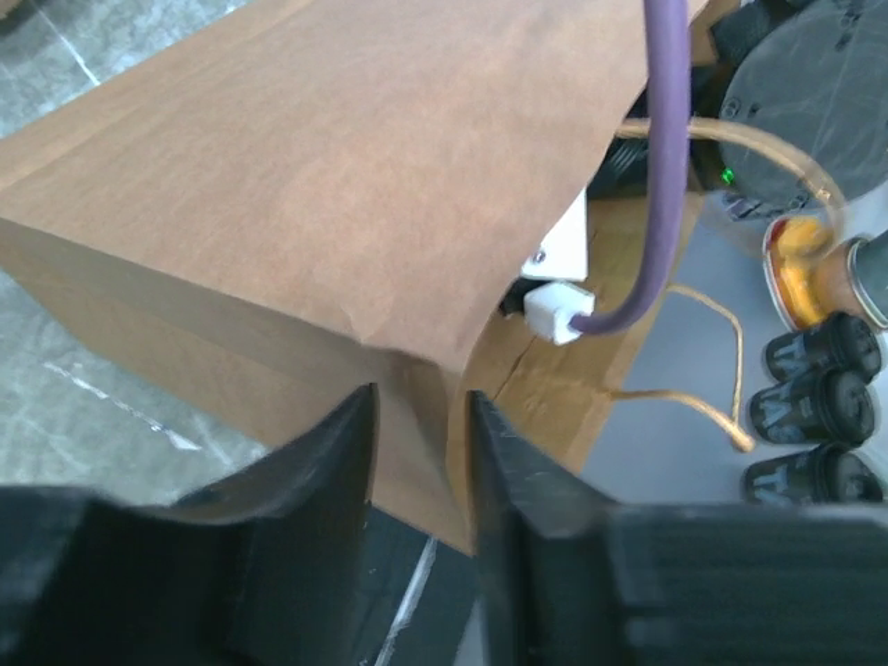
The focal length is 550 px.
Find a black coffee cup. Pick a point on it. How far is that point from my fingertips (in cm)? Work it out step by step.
Where the fingertips would meet: pixel (420, 401), depth ~ 14.9 cm
Black coffee cup: pixel (819, 408), depth ~ 56.1 cm
Forward = object depth - fingertip depth = 56.1 - 14.9 = 41.2 cm
Right of the fingertips ~ 40.0 cm
Down from the fingertips ~ 5.8 cm
Distance = sqrt(forward**2 + right**2 + down**2) = sqrt(41.2**2 + 40.0**2 + 5.8**2) = 57.7 cm
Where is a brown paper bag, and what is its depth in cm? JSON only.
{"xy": [294, 211], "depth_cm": 15.6}
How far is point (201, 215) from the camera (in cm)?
16.3
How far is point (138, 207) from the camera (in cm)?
17.1
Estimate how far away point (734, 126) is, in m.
0.161
